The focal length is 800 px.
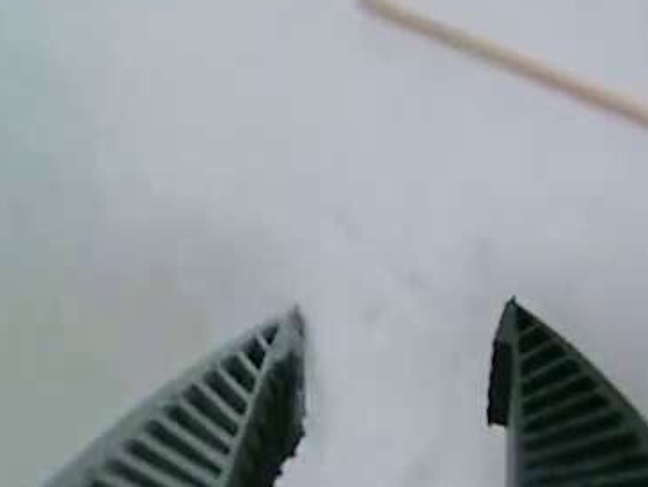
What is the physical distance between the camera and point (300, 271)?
0.24 m

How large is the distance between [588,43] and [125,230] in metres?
0.17

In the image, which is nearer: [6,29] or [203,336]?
[203,336]

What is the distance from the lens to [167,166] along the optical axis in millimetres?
264

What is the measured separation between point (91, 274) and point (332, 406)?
8.5cm

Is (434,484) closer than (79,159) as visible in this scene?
Yes

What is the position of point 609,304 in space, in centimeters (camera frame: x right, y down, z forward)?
(8.3, 1.8, 23.1)

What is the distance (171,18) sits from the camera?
0.29 m

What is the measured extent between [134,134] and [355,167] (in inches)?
3.01

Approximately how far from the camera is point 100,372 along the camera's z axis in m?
0.24

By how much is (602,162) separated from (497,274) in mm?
52

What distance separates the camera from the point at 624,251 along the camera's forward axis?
0.780ft

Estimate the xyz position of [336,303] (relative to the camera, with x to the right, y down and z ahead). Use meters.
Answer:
(0.004, 0.017, 0.239)

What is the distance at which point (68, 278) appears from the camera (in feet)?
0.82

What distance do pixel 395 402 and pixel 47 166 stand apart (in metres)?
0.14

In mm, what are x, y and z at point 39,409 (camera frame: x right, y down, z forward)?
(-80, 46, 233)

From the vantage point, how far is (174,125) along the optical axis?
0.889 feet

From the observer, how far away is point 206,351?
9.25 inches

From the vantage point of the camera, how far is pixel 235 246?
249 mm

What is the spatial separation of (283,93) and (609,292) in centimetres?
12.4
